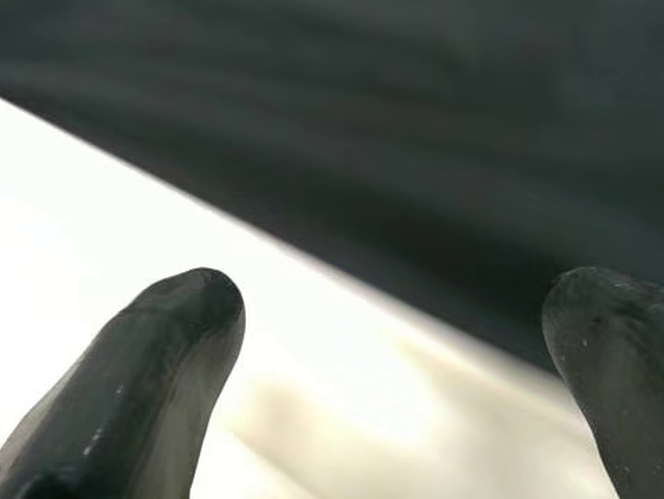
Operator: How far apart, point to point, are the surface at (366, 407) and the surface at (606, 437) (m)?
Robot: Around 0.101 meters
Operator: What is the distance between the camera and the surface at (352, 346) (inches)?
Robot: Around 7.5 inches
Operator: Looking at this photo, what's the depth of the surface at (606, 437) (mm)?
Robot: Around 81 millimeters
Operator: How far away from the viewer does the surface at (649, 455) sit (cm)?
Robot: Around 6.9 centimeters
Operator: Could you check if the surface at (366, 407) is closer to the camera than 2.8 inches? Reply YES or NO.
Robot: NO
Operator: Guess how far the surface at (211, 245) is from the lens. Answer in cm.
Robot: Around 23.1 centimeters
